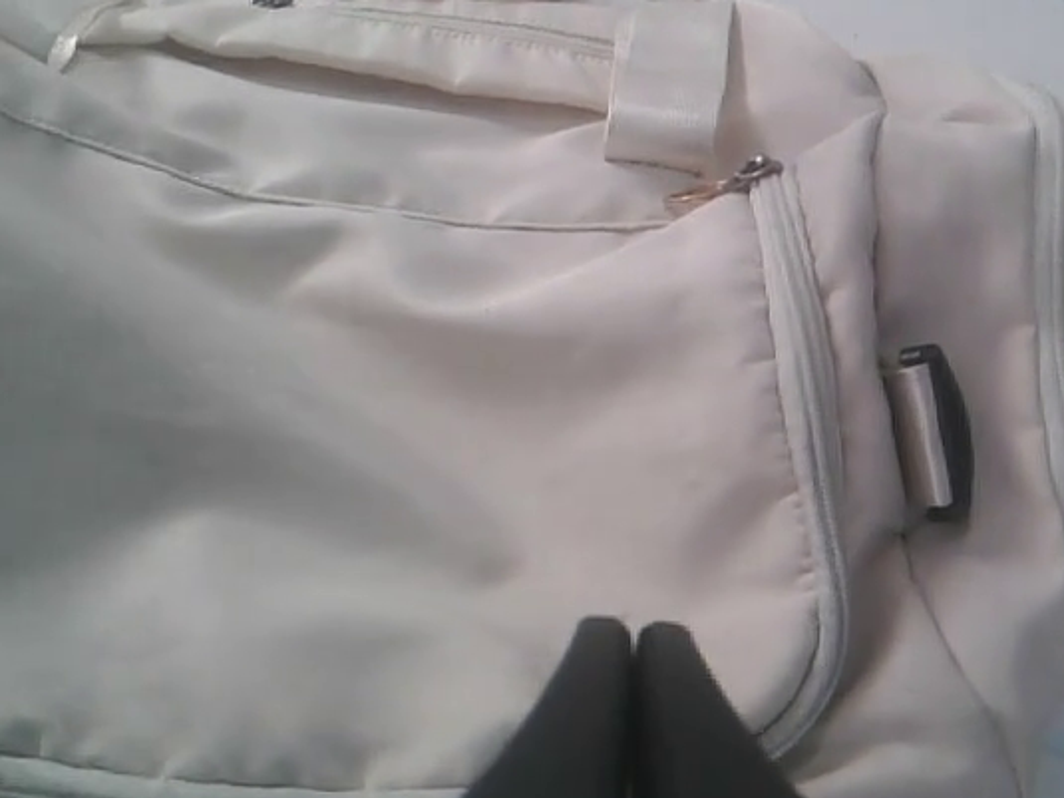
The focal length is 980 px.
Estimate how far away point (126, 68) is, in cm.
37.8
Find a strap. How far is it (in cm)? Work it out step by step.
Location: (669, 44)
Edges: (613, 77), (724, 88)
Span in pixels = √((724 − 613)² + (88 − 77)²) = 112 px
Physical span ≈ 4.1 cm
Distance from the camera = focal length × physical span / span in pixels = 980 × 4.1 / 112 = 35.9 cm
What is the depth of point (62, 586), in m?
0.260
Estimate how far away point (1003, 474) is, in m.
0.240
